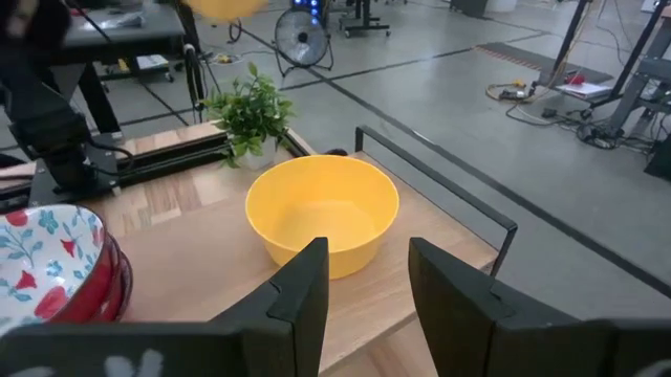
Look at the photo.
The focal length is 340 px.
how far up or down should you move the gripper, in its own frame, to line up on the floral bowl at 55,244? 2.0 in down
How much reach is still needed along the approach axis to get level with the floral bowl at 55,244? approx. 3.5 in
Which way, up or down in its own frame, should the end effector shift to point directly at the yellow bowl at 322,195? down
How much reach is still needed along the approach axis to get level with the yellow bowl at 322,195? approx. 7.9 in
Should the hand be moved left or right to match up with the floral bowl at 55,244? left
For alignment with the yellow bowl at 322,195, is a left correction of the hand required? yep
